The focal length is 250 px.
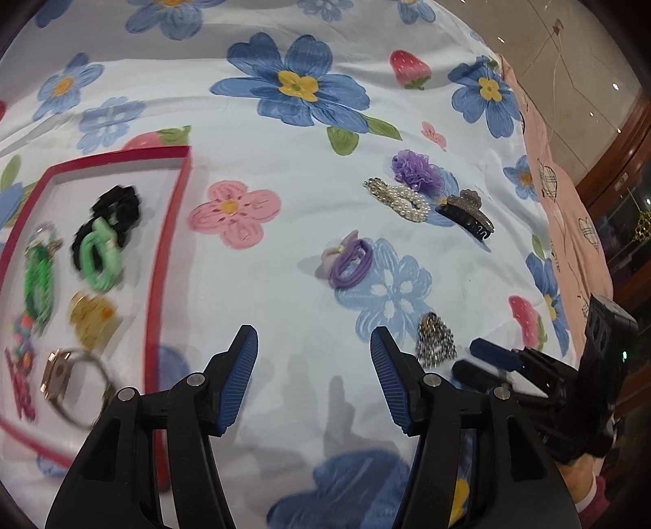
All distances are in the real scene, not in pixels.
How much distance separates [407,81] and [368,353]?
0.569 m

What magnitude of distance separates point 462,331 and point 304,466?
0.197 meters

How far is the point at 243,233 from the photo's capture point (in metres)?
0.207

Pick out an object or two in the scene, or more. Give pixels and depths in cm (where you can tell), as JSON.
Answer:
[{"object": "watch", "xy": [65, 370]}, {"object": "green hair tie", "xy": [100, 256]}, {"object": "black scrunchie", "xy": [118, 212], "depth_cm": 16.3}, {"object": "yellow clip", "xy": [92, 318]}, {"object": "chain", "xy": [435, 340]}, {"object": "red tray", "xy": [167, 244], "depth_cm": 17.1}]

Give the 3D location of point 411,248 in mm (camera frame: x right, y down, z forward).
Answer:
(104, -21, 254)

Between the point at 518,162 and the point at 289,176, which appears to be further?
the point at 518,162

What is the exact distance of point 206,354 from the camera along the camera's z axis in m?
0.151

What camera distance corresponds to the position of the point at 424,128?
0.454 meters

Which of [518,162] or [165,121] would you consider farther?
[518,162]

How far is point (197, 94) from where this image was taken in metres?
0.272

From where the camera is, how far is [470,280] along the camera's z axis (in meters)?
0.264

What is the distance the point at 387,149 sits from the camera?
346 mm

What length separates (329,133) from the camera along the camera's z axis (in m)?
0.301

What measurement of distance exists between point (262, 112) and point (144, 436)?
1.186 ft

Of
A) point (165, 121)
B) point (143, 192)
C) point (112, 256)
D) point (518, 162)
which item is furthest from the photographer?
point (518, 162)

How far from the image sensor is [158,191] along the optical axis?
20.5 centimetres

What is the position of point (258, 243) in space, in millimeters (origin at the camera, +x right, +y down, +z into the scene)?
(-47, -20, 206)

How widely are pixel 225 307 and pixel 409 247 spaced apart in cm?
19.0
